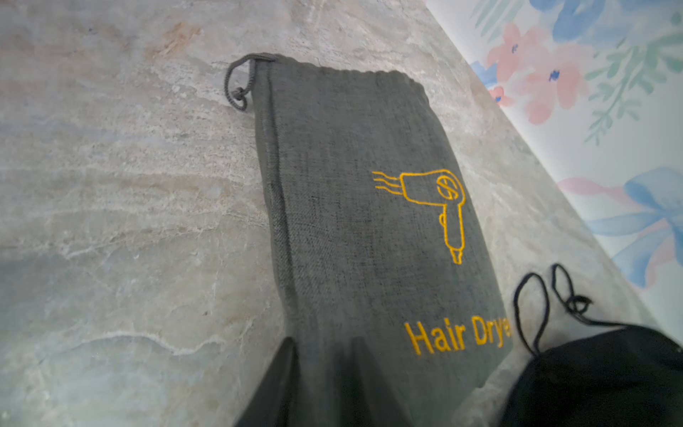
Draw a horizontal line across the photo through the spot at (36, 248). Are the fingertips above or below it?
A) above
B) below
B
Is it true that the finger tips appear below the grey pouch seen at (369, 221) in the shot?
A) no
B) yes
B
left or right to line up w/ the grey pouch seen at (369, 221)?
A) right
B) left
A
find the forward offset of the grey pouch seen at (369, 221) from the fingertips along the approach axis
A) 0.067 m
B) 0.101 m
A
